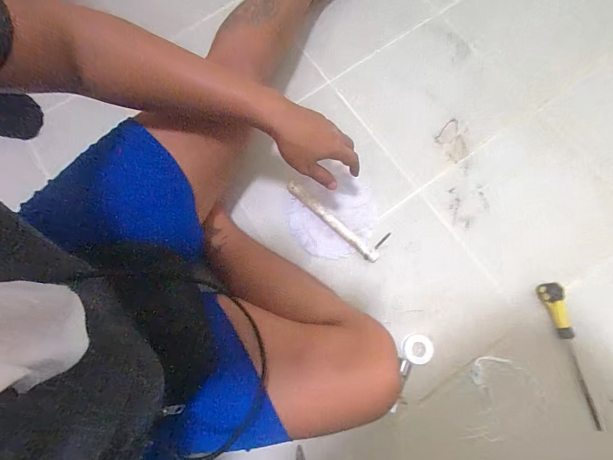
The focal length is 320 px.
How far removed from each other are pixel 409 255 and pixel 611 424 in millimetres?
434

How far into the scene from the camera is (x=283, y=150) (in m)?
0.42

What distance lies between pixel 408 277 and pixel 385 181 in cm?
19.6

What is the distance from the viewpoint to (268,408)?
0.42 meters

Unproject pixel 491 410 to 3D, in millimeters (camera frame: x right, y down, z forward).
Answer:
(317, 308, 553)

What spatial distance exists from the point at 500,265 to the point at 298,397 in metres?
0.45

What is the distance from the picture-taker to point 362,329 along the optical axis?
1.494 feet

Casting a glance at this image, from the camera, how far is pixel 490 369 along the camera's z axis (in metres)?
0.57

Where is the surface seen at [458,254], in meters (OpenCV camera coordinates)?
(0.290, 0.047, 0.615)

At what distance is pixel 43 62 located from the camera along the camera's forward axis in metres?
0.35

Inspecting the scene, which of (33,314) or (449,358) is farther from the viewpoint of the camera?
(449,358)

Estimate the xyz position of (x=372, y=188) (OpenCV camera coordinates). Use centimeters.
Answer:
(13.3, -8.3, 64.4)

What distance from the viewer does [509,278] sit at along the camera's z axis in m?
0.60

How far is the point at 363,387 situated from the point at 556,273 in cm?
44.9

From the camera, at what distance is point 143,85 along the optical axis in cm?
37.7

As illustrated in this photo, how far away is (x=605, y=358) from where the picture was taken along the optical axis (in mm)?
580

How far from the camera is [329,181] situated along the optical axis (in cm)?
47.3

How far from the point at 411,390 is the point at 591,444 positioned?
0.30m

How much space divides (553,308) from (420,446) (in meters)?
0.33

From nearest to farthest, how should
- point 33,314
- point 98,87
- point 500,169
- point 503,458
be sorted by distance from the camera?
point 33,314 < point 98,87 < point 503,458 < point 500,169

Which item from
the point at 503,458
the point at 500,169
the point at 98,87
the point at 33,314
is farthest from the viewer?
the point at 500,169

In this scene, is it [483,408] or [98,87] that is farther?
[483,408]

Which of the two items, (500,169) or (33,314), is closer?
(33,314)
